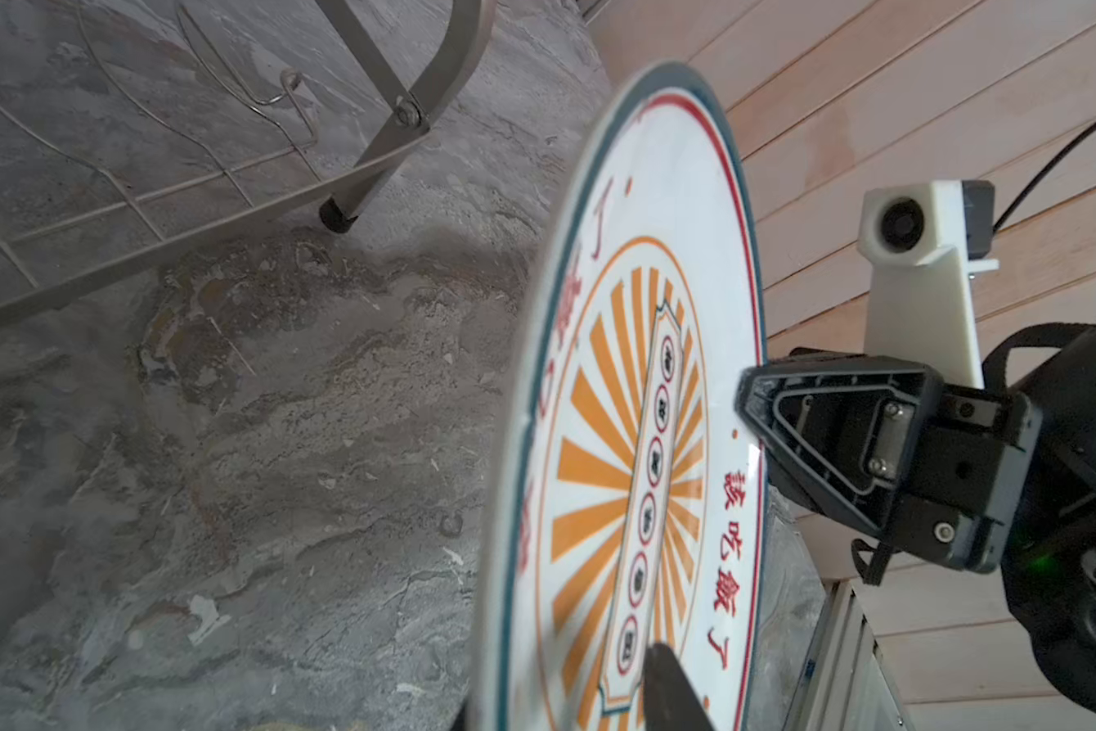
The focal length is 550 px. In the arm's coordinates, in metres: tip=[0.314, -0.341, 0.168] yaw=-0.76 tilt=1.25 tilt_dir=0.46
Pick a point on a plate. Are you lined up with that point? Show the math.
Plate: at (641, 421)
Going straight down, the gripper lands at: (248, 724)
Offset right in the image ~ 0.002 m
Offset up in the image ~ 0.042 m
Image right, in the arm's axes = (cos(yaw), sin(yaw)) = (cos(-0.76), sin(-0.76)) = (0.725, -0.689)
Image up, in the arm's axes = (-sin(yaw), cos(yaw)) = (0.689, 0.725)
Move = offset right * image right + offset up * image up = 0.002 * (0.725, -0.689) + 0.042 * (0.689, 0.725) = (0.030, 0.029) m
Target = tip + move = (0.314, -0.341) + (0.030, 0.029) = (0.344, -0.312) m
Distance to move = sqrt(0.030**2 + 0.029**2) = 0.042 m
Lined up (within 0.02 m)? 0.042 >= 0.02, so no
